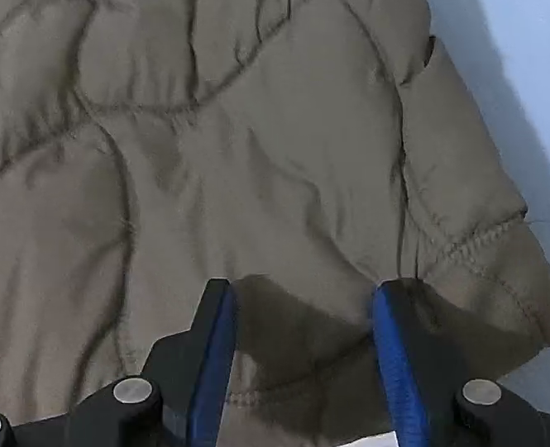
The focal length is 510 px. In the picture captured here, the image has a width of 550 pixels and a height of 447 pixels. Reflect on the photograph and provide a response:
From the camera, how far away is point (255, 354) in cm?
13.7

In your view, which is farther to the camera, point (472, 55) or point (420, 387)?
point (472, 55)

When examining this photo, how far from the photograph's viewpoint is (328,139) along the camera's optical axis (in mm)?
144

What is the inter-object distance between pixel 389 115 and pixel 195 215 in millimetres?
63

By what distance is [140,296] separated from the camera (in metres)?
0.147

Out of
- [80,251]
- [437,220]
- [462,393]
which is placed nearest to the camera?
[462,393]

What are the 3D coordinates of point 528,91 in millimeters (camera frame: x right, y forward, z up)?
(114, 204, 58)

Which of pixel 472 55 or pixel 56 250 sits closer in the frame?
pixel 56 250

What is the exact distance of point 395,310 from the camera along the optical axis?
4.03 inches

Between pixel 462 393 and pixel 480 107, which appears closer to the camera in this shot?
pixel 462 393

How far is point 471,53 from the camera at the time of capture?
22.2 cm

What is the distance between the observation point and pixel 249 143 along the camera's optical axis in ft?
0.502

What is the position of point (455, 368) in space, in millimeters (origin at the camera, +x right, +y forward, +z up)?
(31, 84, -26)

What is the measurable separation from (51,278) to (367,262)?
0.311 ft

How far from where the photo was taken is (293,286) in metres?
0.137

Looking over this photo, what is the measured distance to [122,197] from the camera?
15.5 cm

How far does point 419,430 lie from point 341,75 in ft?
0.351

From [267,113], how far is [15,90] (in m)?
0.101

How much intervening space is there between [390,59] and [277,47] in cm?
3.7

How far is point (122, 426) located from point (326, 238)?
0.268 feet

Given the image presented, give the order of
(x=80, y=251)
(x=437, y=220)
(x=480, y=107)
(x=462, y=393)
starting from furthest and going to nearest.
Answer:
(x=480, y=107) > (x=80, y=251) > (x=437, y=220) > (x=462, y=393)

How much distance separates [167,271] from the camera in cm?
14.7

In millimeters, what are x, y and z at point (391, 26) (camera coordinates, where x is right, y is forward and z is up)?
(36, 147, 61)
